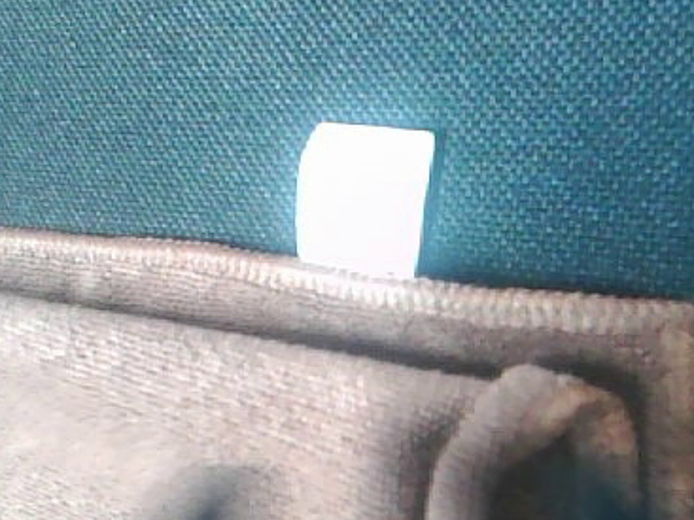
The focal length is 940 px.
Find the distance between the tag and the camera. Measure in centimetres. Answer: Somewhere near 16.2 cm.
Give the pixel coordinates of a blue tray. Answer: This image doesn't seem to have a blue tray in it.
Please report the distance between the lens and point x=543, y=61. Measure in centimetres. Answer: The depth is 14.6 cm.
